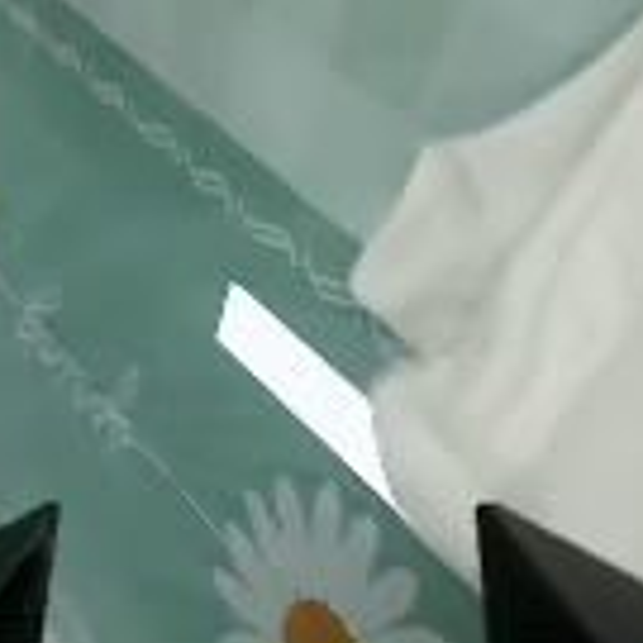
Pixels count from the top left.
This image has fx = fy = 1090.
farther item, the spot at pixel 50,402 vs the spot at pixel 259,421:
The spot at pixel 50,402
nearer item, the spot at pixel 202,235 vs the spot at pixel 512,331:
The spot at pixel 512,331
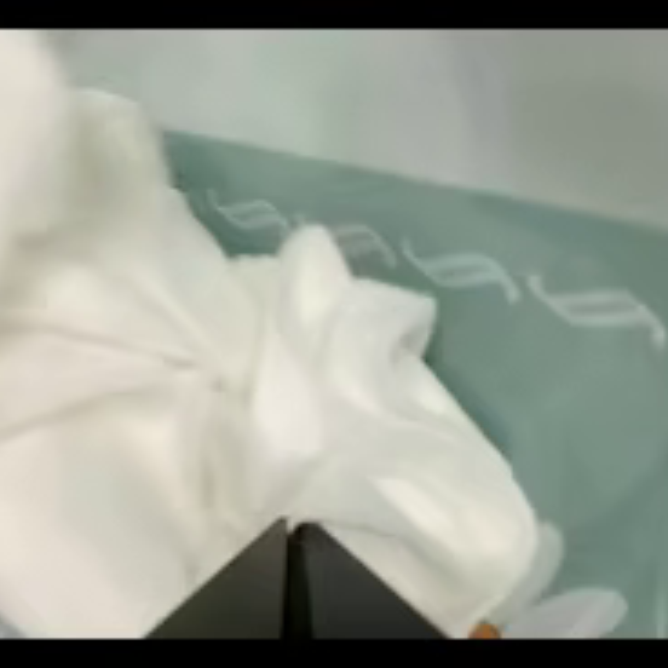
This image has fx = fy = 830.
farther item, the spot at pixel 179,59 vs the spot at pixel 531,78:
The spot at pixel 179,59
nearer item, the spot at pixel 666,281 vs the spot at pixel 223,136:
The spot at pixel 666,281
